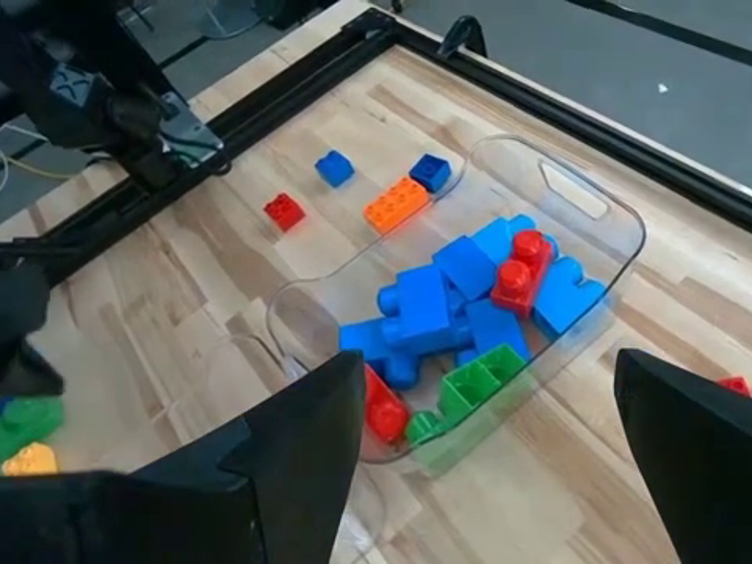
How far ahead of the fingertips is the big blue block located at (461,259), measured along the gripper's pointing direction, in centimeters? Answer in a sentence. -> I'd say 33.3 centimeters.
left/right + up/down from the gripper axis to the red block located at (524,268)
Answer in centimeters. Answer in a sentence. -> Go 5.0 centimeters right and 7.6 centimeters down.
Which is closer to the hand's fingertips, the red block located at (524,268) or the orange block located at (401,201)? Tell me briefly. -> Nearer: the red block
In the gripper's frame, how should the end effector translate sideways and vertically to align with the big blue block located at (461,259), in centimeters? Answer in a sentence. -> You'd move 0.1 centimeters right and 8.2 centimeters down.
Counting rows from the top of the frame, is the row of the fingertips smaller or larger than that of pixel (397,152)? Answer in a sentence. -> The row number is larger for the fingertips.
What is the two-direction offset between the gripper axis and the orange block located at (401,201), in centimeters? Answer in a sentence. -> It's 5.9 centimeters left and 5.2 centimeters down.
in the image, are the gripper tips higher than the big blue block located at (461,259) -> No.
